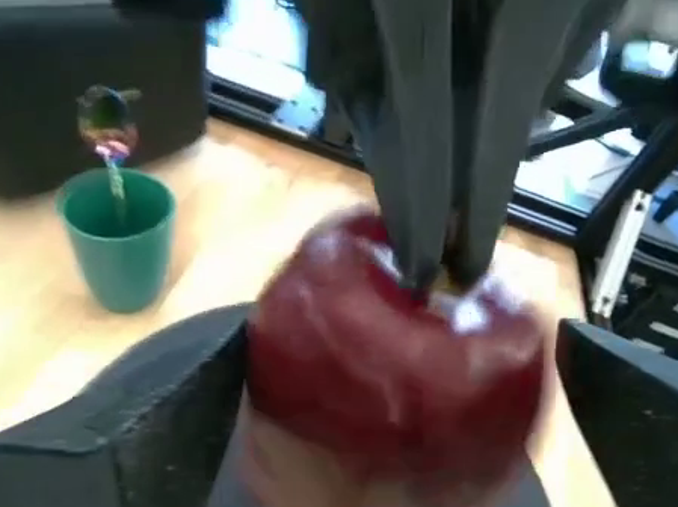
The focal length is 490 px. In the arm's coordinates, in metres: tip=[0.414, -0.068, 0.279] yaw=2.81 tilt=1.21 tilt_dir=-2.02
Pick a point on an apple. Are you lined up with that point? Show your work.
Apple: at (394, 344)
Going straight down, the gripper lands at: (400, 336)
Gap right in the picture ≈ -0.007 m
Gap up in the picture ≈ -0.013 m
Picture right, in the arm's axes = (cos(yaw), sin(yaw)) = (cos(2.81), sin(2.81)) = (-0.946, 0.326)
Picture up, in the arm's axes = (-sin(yaw), cos(yaw)) = (-0.326, -0.946)
Move = gap right × picture right + gap up × picture up = -0.007 × (-0.946, 0.326) + (-0.013) × (-0.326, -0.946) = (0.011, 0.010) m
New position = tip + move = (0.414, -0.068) + (0.011, 0.010) = (0.425, -0.058) m
Distance to move = √(0.011² + 0.010²) = 0.015 m
Lined up (within 0.02 m)? 0.015 < 0.02, so yes
